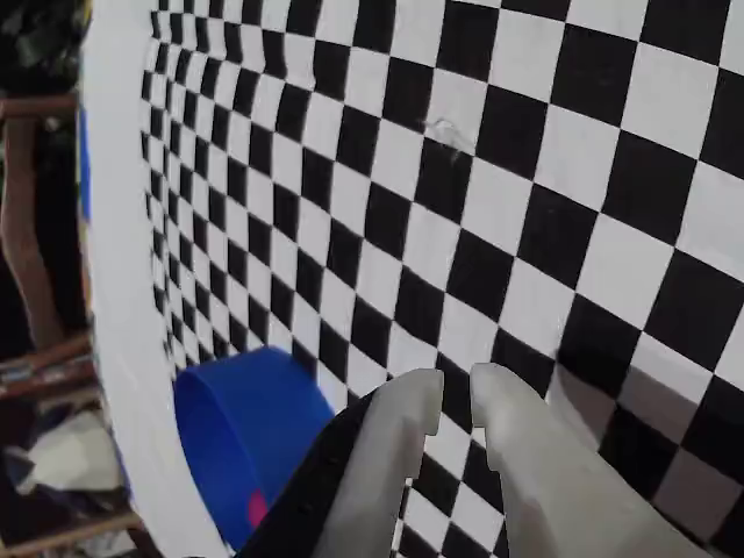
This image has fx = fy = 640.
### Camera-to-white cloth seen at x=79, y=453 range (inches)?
It's about 47.0 inches away.

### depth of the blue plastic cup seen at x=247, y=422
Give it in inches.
It's roughly 8.9 inches from the lens.

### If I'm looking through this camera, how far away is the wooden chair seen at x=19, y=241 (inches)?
The camera is 27.5 inches from the wooden chair seen at x=19, y=241.

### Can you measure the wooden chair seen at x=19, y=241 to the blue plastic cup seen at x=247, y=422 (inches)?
Looks like 26.7 inches.

